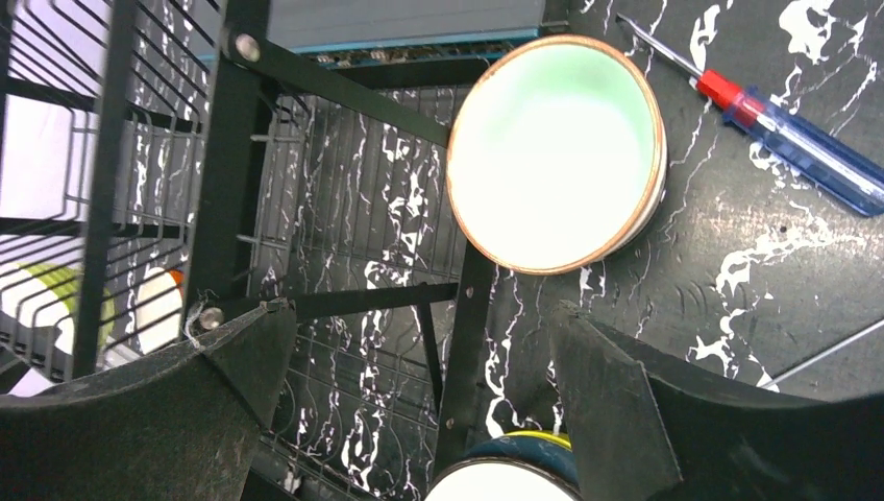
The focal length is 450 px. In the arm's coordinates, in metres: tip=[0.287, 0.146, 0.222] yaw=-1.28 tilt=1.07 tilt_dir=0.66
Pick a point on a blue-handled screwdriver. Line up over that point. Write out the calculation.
Blue-handled screwdriver: at (830, 164)
Going straight down, the gripper lands at: (588, 299)
Error right in the image: about 0.137 m
Error up in the image: about 0.073 m
Image right, in the arm's axes = (cos(yaw), sin(yaw)) = (cos(-1.28), sin(-1.28)) = (0.287, -0.958)
Image up, in the arm's axes = (-sin(yaw), cos(yaw)) = (0.958, 0.287)
Move = error right * image right + error up * image up = 0.137 * (0.287, -0.958) + 0.073 * (0.958, 0.287) = (0.109, -0.110) m
Goal = tip + move = (0.287, 0.146) + (0.109, -0.110) = (0.396, 0.036) m
Distance to move = sqrt(0.109^2 + (-0.110)^2) = 0.155 m
Already lined up (within 0.02 m)? 0.155 >= 0.02, so no
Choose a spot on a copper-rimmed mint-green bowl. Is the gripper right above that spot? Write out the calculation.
Copper-rimmed mint-green bowl: at (557, 145)
Going straight down, the gripper lands at: (588, 299)
Error right in the image: about 0.015 m, after correcting for the viewing angle (in raw pixels, the point is left of the landing spot)
Error up in the image: about 0.081 m
Image right, in the arm's axes = (cos(yaw), sin(yaw)) = (cos(-1.28), sin(-1.28)) = (0.287, -0.958)
Image up, in the arm's axes = (-sin(yaw), cos(yaw)) = (0.958, 0.287)
Move = error right * image right + error up * image up = 0.015 * (0.287, -0.958) + 0.081 * (0.958, 0.287) = (0.082, 0.009) m
Goal = tip + move = (0.287, 0.146) + (0.082, 0.009) = (0.369, 0.155) m
Distance to move = sqrt(0.082^2 + 0.009^2) = 0.082 m
Lined up (within 0.02 m)? 0.082 >= 0.02, so no
